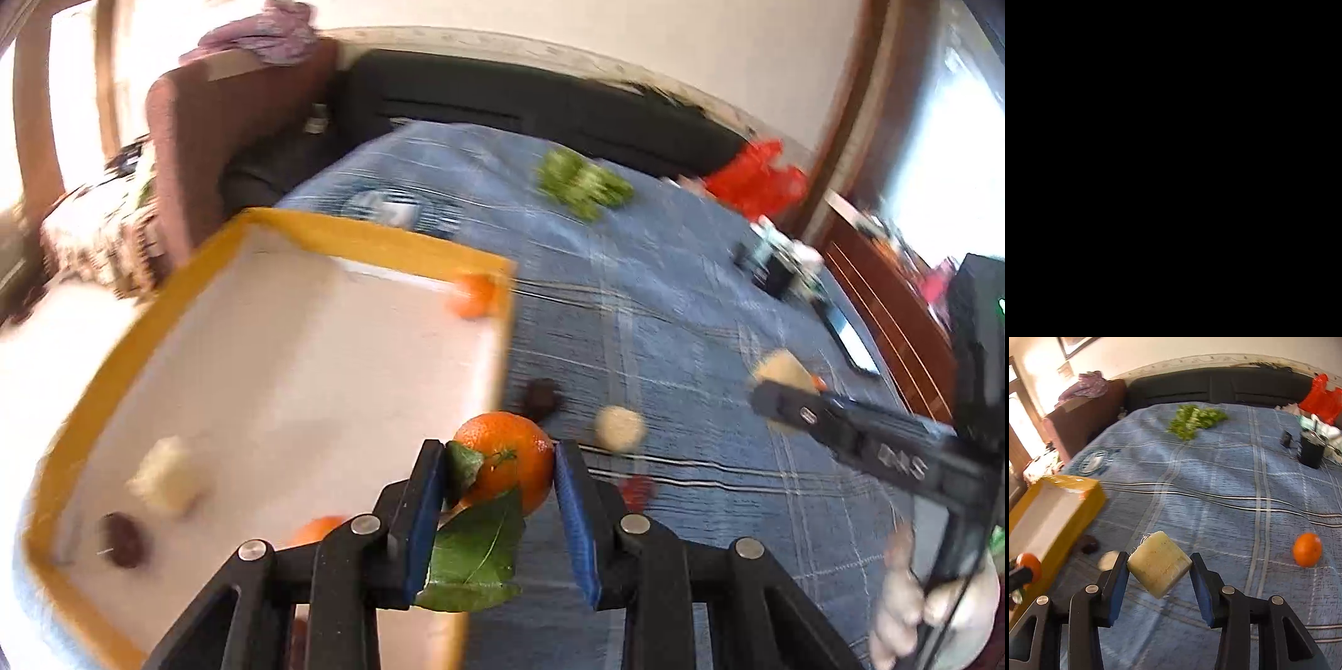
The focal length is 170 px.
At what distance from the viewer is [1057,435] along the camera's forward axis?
1.028 metres

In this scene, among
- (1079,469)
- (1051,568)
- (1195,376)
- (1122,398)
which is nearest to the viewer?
(1051,568)

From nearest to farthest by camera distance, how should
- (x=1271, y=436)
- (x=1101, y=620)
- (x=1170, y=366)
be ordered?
(x=1101, y=620)
(x=1271, y=436)
(x=1170, y=366)

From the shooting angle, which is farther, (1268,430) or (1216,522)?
(1268,430)

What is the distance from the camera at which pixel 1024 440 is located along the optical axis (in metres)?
2.010

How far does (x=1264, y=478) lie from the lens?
24.5cm

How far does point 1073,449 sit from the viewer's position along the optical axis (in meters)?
1.196

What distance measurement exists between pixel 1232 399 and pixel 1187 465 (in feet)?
3.863

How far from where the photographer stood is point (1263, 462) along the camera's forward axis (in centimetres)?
26.9

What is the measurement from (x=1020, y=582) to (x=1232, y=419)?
21.64 inches

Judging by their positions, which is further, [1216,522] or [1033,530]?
[1033,530]

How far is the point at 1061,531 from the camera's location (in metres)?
0.202

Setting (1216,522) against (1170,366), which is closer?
(1216,522)

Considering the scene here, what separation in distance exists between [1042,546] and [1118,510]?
16.7 cm

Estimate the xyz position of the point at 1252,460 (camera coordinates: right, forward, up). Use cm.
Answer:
(14.0, 28.0, 7.8)

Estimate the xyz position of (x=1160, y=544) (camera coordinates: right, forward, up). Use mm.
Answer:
(-9, 107, -26)

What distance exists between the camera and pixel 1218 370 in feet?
3.373

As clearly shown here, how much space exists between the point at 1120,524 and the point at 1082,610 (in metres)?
0.197

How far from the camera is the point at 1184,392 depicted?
1229 millimetres

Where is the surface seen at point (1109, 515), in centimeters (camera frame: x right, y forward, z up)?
(-10.7, 26.3, -1.8)

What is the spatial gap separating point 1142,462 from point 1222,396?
117.6 cm

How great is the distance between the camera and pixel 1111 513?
264mm

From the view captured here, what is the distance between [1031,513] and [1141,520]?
30.0 centimetres
